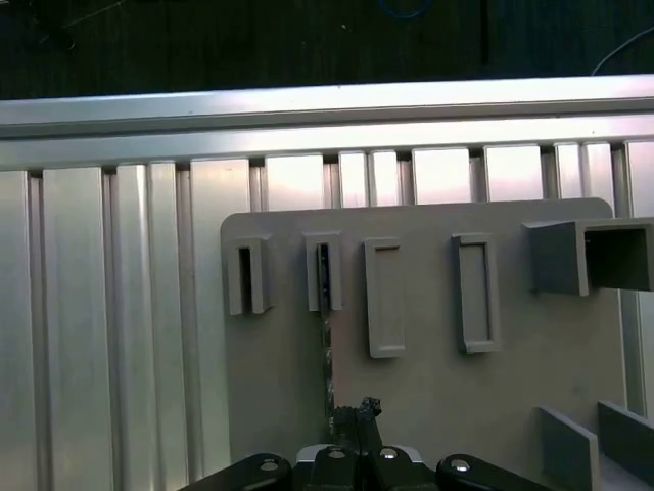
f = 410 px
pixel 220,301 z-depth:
212 millimetres.
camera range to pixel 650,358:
219 millimetres.
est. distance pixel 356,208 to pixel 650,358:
181 millimetres.
